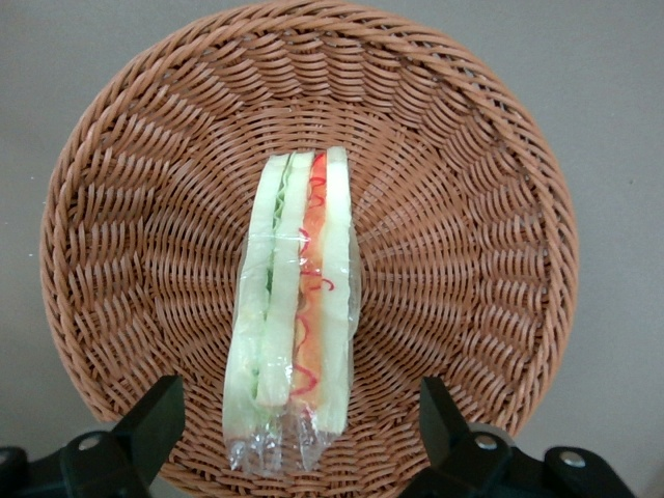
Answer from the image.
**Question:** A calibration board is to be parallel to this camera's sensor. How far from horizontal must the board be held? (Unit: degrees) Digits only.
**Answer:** 10

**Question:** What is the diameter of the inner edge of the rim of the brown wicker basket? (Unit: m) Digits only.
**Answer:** 0.265

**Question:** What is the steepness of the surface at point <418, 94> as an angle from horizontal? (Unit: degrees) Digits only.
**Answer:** 64

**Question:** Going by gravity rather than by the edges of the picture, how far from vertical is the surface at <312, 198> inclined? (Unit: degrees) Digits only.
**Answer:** 52

